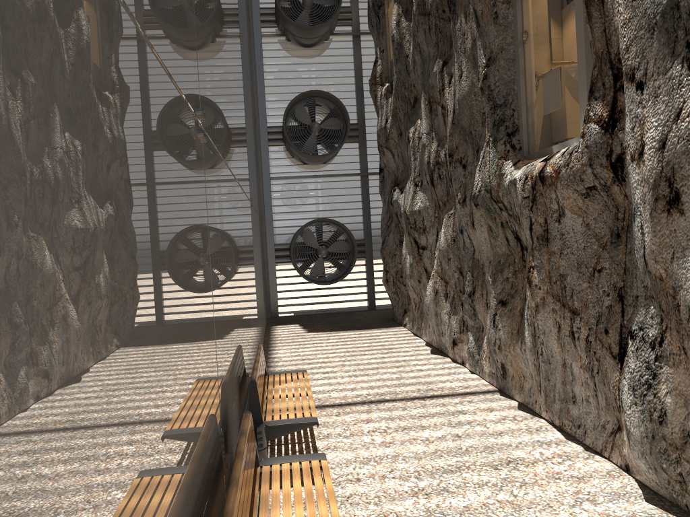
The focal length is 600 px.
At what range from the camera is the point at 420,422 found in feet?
19.6

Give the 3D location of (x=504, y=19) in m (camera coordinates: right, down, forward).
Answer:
(1.68, -2.51, 6.29)

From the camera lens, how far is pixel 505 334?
6.63 meters

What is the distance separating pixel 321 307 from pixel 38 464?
587 inches

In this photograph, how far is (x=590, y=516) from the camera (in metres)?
3.82

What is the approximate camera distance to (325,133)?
15.3m

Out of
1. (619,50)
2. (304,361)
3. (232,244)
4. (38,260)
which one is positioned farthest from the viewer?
(304,361)

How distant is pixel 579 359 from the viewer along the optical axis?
5055 mm

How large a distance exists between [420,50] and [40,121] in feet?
30.5

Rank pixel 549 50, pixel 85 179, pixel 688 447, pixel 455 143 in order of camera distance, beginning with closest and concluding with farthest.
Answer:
1. pixel 85 179
2. pixel 688 447
3. pixel 549 50
4. pixel 455 143

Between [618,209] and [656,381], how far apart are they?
1.36 metres

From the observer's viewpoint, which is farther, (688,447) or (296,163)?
(296,163)

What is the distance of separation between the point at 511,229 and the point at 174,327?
4956 millimetres

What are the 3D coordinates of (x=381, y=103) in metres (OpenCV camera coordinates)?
(0.79, -3.33, 12.82)

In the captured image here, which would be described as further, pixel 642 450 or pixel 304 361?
pixel 304 361

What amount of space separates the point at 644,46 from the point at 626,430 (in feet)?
8.52

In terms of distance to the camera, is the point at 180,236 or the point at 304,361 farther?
the point at 304,361

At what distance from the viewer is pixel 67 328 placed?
41.4 inches

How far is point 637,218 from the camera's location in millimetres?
4006

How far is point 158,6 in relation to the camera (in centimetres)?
216

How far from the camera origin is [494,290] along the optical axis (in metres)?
6.89

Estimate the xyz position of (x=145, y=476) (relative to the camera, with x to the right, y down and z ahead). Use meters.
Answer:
(-0.52, 0.56, 1.54)

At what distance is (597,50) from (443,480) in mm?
3489
